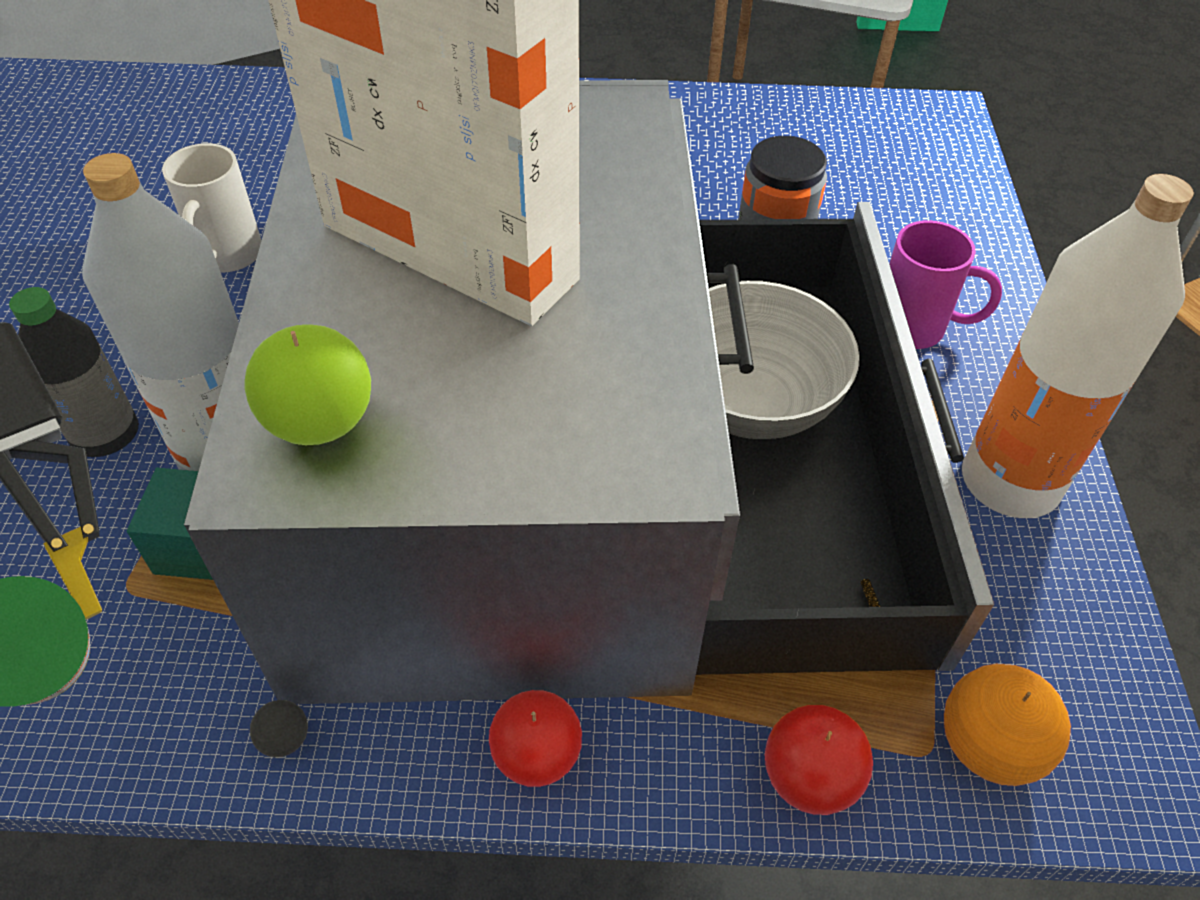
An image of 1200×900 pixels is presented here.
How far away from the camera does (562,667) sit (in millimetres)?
732

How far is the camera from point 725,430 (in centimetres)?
65.0

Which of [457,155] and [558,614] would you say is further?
[558,614]

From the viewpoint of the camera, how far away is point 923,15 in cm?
297.7

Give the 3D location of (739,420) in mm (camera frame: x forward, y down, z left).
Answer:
(848, -24, -115)

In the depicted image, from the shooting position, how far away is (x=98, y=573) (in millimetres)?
834

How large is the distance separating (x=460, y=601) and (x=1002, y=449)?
0.468m

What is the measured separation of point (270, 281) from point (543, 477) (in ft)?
0.855

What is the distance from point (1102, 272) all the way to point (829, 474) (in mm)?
281

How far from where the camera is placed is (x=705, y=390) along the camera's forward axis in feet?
2.161

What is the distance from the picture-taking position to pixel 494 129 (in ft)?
1.919

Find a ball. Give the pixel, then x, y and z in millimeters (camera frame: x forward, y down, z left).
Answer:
(278, 728), at (714, 194, 224)

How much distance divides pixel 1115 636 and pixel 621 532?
0.459 metres

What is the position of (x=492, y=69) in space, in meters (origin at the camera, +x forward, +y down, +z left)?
(0.555, -0.206, 0.058)

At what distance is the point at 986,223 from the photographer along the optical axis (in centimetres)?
113.1

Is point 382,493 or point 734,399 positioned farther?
point 734,399

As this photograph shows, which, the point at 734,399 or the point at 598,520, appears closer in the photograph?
the point at 598,520

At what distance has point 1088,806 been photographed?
0.725 metres
